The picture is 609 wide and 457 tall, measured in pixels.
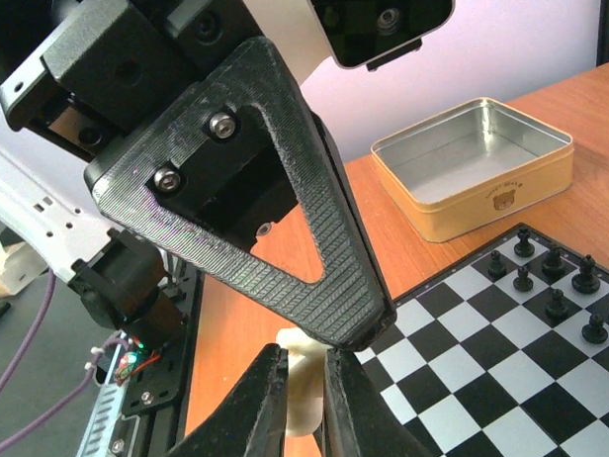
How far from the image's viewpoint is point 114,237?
396 millimetres

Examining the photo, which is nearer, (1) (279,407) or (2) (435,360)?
(1) (279,407)

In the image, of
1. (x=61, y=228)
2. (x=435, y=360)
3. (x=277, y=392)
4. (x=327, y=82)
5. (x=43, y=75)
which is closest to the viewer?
(x=277, y=392)

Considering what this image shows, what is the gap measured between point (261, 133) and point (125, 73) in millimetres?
37

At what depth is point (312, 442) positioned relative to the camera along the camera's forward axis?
320 mm

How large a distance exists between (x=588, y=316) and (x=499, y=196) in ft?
0.513

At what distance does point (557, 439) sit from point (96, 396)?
0.462 meters

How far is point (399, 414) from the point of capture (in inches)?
11.63

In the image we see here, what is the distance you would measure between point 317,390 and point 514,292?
309 millimetres

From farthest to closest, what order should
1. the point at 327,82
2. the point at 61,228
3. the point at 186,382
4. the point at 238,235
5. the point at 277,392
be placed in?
1. the point at 327,82
2. the point at 186,382
3. the point at 61,228
4. the point at 238,235
5. the point at 277,392

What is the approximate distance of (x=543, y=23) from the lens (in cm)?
61.3

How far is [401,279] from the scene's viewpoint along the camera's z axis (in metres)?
0.418

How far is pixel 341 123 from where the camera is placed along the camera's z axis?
2.180ft

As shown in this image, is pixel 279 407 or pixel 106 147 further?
pixel 106 147

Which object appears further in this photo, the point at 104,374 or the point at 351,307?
the point at 104,374

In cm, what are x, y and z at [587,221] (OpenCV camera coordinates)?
(28.7, -0.8, 38.7)

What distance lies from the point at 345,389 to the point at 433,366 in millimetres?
278

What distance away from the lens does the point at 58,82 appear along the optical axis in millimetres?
92

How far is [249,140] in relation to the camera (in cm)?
10.9

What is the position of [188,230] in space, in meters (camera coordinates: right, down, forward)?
(-0.030, 0.001, 0.099)

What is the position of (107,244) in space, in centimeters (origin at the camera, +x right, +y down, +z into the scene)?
(-20.0, 1.7, 39.0)

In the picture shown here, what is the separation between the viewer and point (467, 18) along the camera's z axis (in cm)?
59.5

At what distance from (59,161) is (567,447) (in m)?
0.746
